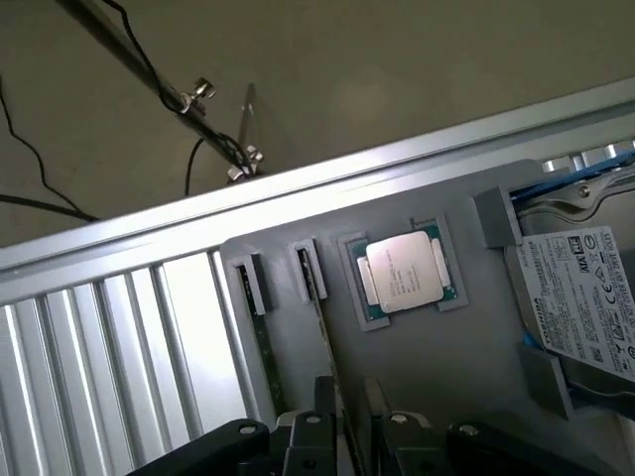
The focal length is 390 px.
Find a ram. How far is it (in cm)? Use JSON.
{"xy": [322, 327], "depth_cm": 21.9}
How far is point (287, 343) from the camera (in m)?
0.240
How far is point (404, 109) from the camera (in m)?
1.132
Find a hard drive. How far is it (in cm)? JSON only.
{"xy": [586, 298], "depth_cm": 16.4}
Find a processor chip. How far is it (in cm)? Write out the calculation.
Location: (404, 272)
Opposite edges: (395, 236), (413, 308)
Size in the image = sqrt((413 - 395)**2 + (308 - 236)**2) = 74 px
True size ~ 4.3 cm
Depth = focal length * true size / size in the image = 390 * 4.3 / 74 = 22.7 cm
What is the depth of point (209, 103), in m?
1.154
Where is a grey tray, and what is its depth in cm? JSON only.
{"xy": [445, 367], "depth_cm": 23.5}
